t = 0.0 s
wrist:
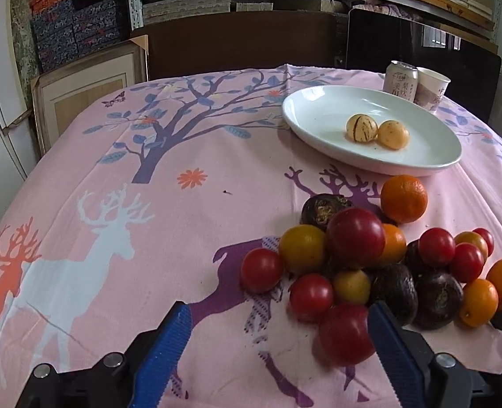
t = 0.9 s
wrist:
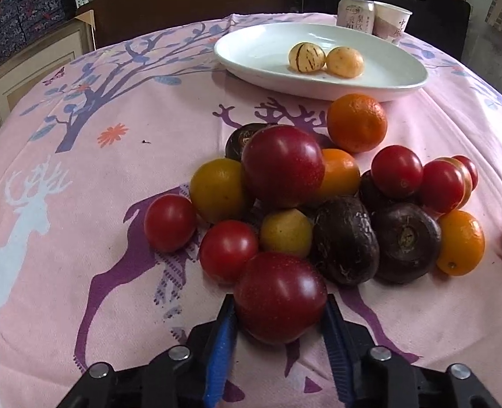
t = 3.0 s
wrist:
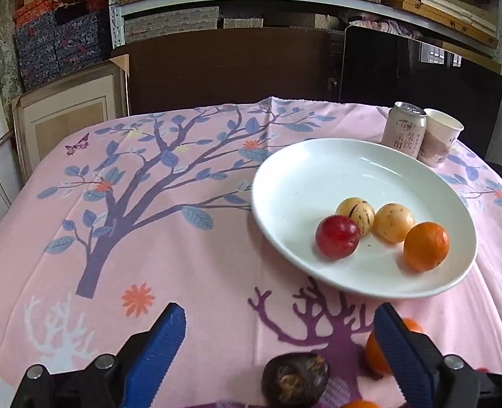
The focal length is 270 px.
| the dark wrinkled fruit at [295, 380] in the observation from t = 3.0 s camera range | 14.3cm |
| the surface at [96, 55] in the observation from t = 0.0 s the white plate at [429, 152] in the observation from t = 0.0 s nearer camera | the white plate at [429, 152] in the observation from t = 0.0 s |
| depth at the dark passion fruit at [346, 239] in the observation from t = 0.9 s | 10.9cm |
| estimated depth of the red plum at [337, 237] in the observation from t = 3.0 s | 21.8cm |
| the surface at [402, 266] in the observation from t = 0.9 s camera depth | 11.6cm |
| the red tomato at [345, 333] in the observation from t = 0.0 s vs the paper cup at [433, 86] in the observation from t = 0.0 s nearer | the red tomato |
